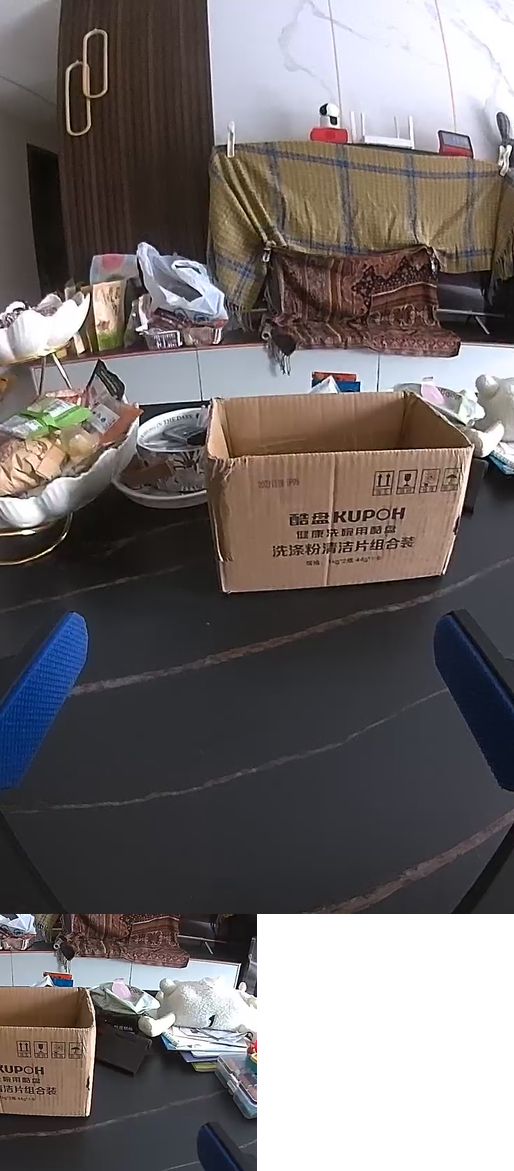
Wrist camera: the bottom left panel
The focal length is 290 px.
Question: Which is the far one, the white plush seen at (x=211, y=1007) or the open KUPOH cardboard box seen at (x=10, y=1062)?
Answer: the white plush

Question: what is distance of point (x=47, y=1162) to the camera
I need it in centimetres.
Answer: It's about 34.1 centimetres away.

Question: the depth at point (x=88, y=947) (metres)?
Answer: Somewhere near 1.491 metres.

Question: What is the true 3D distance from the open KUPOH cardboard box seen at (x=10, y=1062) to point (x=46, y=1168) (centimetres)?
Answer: About 14.6 centimetres.

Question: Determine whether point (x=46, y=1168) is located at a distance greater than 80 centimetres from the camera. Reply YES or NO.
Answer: NO

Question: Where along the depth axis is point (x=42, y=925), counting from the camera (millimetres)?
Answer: 1520 millimetres from the camera.

